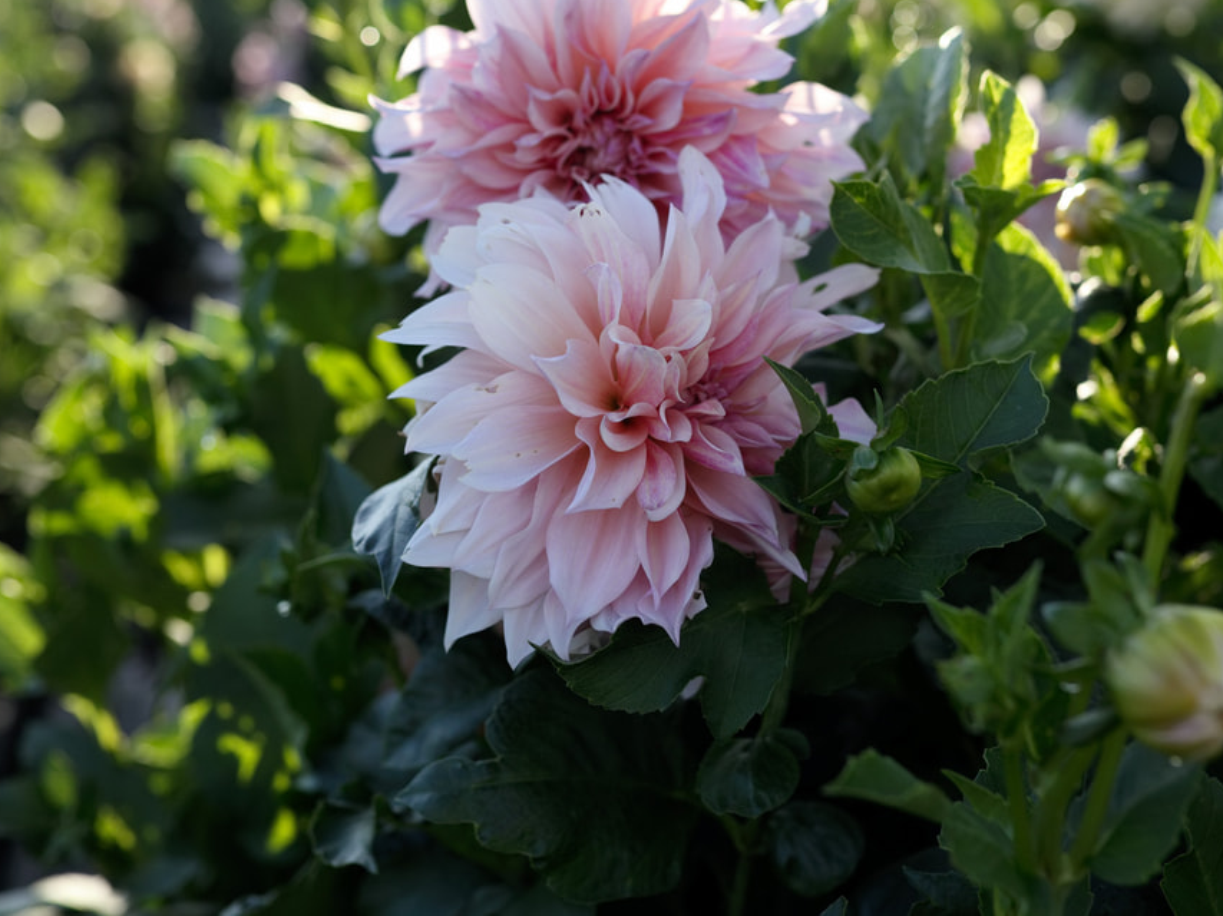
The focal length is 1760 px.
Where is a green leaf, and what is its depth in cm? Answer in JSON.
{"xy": [571, 792], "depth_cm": 56.8}
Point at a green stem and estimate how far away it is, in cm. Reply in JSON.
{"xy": [1173, 472], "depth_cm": 47.9}
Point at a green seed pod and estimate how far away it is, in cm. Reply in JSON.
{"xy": [1183, 680], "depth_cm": 41.6}
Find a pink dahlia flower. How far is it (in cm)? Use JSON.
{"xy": [608, 406], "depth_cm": 52.4}
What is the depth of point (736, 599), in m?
0.531
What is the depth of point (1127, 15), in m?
1.308
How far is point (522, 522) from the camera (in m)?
0.505
